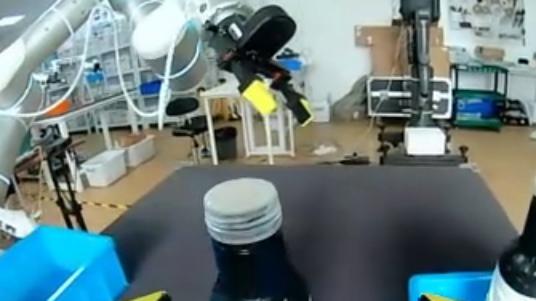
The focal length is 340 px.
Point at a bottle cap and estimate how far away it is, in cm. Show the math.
Position in the image: (240, 207)
Endpoints: (205, 219), (278, 204)
Size in pixels = sqrt((278 - 205)**2 + (219 - 204)**2) = 75 px
Actual size ~ 3.8 cm
Distance from the camera = focal length * actual size / size in pixels = 340 * 3.8 / 75 = 17.2 cm
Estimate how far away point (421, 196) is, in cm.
57.5
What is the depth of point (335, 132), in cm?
364.3
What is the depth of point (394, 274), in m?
0.395
